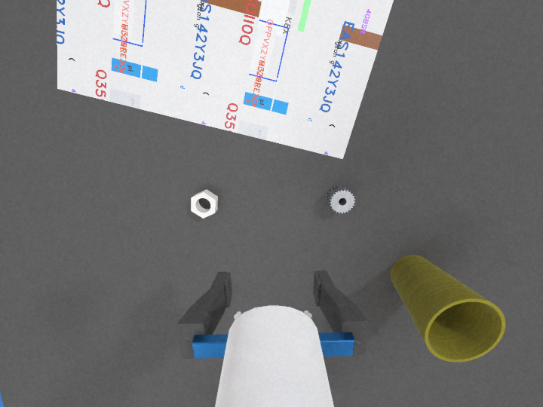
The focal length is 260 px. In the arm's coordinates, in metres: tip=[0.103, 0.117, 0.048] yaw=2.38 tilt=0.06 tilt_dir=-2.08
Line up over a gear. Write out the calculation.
Gear: at (342, 203)
Going straight down, the gripper lands at: (273, 225)
Offset right in the picture ≈ 0.074 m
Offset up in the picture ≈ 0.029 m
Picture right, in the arm's axes = (cos(yaw), sin(yaw)) = (cos(2.38), sin(2.38)) = (-0.724, 0.690)
Picture up, in the arm's axes = (-sin(yaw), cos(yaw)) = (-0.690, -0.724)
Move = offset right × picture right + offset up × picture up = 0.074 × (-0.724, 0.690) + 0.029 × (-0.690, -0.724) = (-0.074, 0.030) m
Goal = tip + move = (0.103, 0.117) + (-0.074, 0.030) = (0.029, 0.147) m
Distance to move = √((-0.074)² + 0.030²) = 0.080 m
Lined up already (within 0.02 m)? 0.080 ≥ 0.02, so no
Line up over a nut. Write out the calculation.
Nut: at (201, 209)
Going straight down, the gripper lands at: (273, 225)
Offset right in the picture ≈ -0.079 m
Offset up in the picture ≈ 0.022 m
Picture right, in the arm's axes = (cos(yaw), sin(yaw)) = (cos(2.38), sin(2.38)) = (-0.724, 0.690)
Picture up, in the arm's axes = (-sin(yaw), cos(yaw)) = (-0.690, -0.724)
Move = offset right × picture right + offset up × picture up = -0.079 × (-0.724, 0.690) + 0.022 × (-0.690, -0.724) = (0.042, -0.070) m
Goal = tip + move = (0.103, 0.117) + (0.042, -0.070) = (0.145, 0.047) m
Distance to move = √(0.042² + (-0.070)²) = 0.082 m
Lined up already (within 0.02 m)? 0.082 ≥ 0.02, so no
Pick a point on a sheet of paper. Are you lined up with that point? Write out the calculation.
Sheet of paper: at (228, 62)
Going straight down, the gripper lands at: (273, 225)
Offset right in the picture ≈ -0.040 m
Offset up in the picture ≈ 0.169 m
Picture right, in the arm's axes = (cos(yaw), sin(yaw)) = (cos(2.38), sin(2.38)) = (-0.724, 0.690)
Picture up, in the arm's axes = (-sin(yaw), cos(yaw)) = (-0.690, -0.724)
Move = offset right × picture right + offset up × picture up = -0.040 × (-0.724, 0.690) + 0.169 × (-0.690, -0.724) = (-0.088, -0.150) m
Goal = tip + move = (0.103, 0.117) + (-0.088, -0.150) = (0.015, -0.033) m
Distance to move = √((-0.088)² + (-0.150)²) = 0.174 m
Lined up (within 0.02 m)? 0.174 ≥ 0.02, so no
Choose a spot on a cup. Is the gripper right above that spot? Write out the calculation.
Cup: at (455, 324)
Going straight down, the gripper lands at: (273, 225)
Offset right in the picture ≈ 0.183 m
Offset up in the picture ≈ -0.085 m
Picture right, in the arm's axes = (cos(yaw), sin(yaw)) = (cos(2.38), sin(2.38)) = (-0.724, 0.690)
Picture up, in the arm's axes = (-sin(yaw), cos(yaw)) = (-0.690, -0.724)
Move = offset right × picture right + offset up × picture up = 0.183 × (-0.724, 0.690) + (-0.085) × (-0.690, -0.724) = (-0.074, 0.188) m
Goal = tip + move = (0.103, 0.117) + (-0.074, 0.188) = (0.029, 0.305) m
Distance to move = √((-0.074)² + 0.188²) = 0.202 m
Lined up (within 0.02 m)? 0.202 ≥ 0.02, so no
